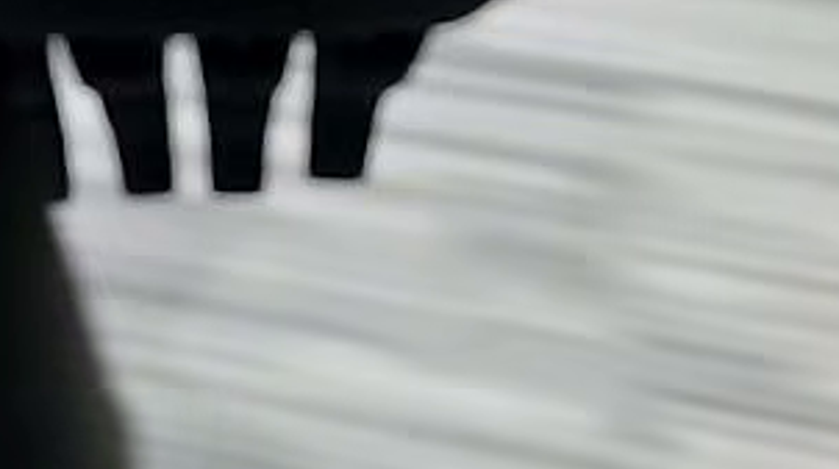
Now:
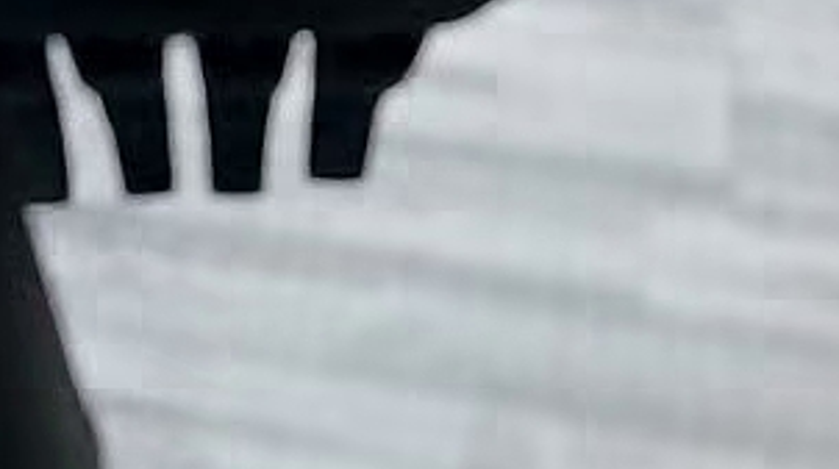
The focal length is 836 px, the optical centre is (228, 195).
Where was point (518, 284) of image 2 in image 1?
hidden
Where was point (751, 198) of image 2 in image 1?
hidden
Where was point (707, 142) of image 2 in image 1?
out of view
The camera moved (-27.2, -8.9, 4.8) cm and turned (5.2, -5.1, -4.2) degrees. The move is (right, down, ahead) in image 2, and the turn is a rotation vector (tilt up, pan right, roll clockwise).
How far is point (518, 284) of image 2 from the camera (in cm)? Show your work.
Same point in image 1: hidden, so can't triangulate
Depth by eye ≈ 67.0 cm
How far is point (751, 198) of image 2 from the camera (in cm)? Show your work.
Same point in image 1: hidden, so can't triangulate
Depth by eye ≈ 68.0 cm
